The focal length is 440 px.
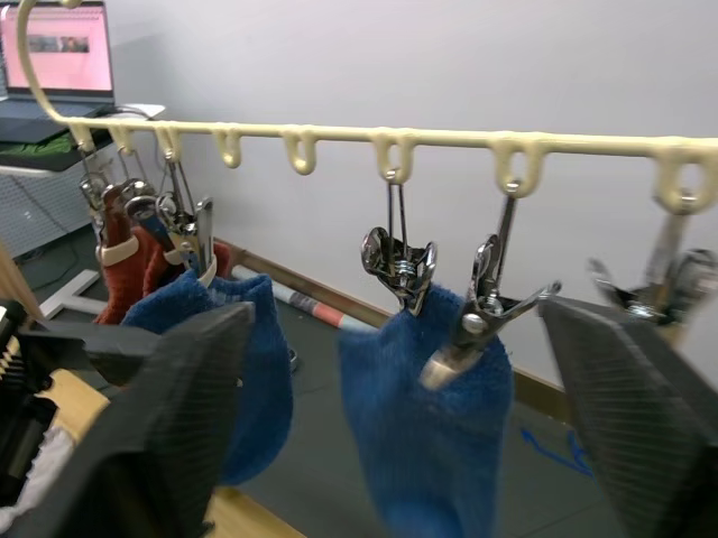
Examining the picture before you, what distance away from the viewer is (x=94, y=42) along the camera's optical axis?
3.217 feet

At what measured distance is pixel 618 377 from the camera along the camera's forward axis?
0.074m

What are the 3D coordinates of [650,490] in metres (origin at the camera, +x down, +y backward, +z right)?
(0.035, -0.066, 0.044)

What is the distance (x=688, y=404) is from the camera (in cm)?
6.4

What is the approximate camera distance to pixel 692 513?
0.065 metres

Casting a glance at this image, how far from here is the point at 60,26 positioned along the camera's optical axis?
992mm

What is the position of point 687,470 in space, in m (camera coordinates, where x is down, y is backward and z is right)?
(0.029, -0.061, 0.046)

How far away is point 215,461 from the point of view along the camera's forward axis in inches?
3.19

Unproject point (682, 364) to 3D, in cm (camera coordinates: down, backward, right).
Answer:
(1.6, -7.0, 5.2)

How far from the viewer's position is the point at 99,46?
980mm

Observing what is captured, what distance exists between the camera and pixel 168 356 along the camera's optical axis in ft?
0.245

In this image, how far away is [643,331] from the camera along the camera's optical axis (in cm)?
7.8
